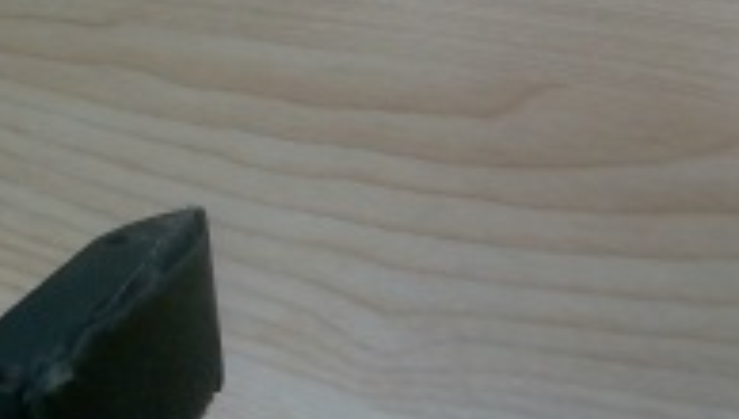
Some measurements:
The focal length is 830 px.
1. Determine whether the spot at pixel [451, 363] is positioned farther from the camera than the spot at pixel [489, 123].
nope
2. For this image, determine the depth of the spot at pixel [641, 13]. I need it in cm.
about 19.4 cm
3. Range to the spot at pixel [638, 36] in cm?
about 19.0 cm
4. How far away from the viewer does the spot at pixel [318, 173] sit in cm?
about 19.1 cm
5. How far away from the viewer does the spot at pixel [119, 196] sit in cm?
about 20.5 cm
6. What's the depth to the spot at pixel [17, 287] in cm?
about 19.6 cm
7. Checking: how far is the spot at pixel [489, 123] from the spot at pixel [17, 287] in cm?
about 11.1 cm
